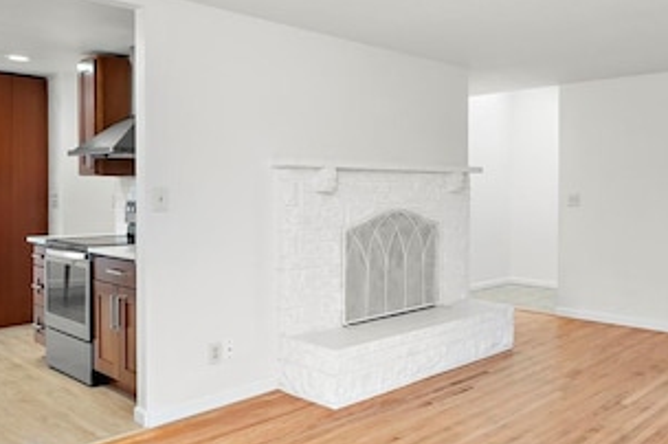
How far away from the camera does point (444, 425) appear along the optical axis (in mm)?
3315

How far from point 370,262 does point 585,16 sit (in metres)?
2.22

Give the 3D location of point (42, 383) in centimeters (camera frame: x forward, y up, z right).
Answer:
(452, -105, -186)

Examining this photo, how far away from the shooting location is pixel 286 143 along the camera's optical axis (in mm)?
4142

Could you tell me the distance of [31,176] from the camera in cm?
651

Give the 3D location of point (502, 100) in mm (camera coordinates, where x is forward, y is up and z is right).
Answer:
(8092, 1698, 2357)

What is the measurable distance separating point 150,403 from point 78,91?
349 cm

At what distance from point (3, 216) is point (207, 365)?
3544 mm

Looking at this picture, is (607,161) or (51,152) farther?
(51,152)

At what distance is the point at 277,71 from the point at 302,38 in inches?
12.4

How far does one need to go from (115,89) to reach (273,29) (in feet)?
5.69

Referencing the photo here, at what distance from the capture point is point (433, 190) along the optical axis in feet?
16.0

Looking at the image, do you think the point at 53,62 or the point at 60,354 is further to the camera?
the point at 53,62

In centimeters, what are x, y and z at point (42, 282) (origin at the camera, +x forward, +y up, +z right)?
(510, -44, -212)

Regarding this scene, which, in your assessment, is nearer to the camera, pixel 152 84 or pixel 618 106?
pixel 152 84

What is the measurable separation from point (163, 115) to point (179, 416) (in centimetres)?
168

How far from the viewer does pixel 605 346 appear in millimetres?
4737

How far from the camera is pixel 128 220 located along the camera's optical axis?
18.3 feet

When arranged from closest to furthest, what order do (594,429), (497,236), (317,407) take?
(594,429), (317,407), (497,236)

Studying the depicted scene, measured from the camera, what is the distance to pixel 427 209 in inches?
191

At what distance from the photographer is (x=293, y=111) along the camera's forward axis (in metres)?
4.16

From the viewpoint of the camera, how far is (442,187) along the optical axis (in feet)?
16.2

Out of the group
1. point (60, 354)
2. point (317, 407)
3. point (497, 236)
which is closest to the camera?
point (317, 407)
